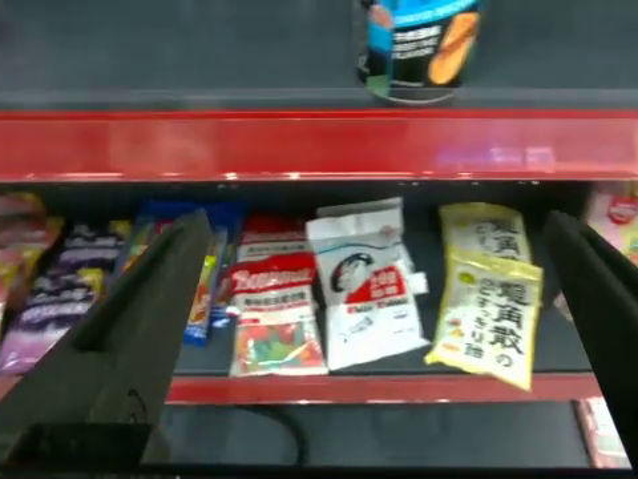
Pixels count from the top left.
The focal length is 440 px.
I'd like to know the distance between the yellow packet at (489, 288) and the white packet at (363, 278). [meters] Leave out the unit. 0.182
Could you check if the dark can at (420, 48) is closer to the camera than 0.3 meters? yes
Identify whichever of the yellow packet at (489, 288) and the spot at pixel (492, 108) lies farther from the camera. yellow packet at (489, 288)
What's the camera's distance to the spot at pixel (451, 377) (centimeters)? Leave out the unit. 56.1
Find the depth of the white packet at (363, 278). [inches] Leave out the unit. 24.0
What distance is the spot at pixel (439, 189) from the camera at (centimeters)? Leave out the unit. 71.1
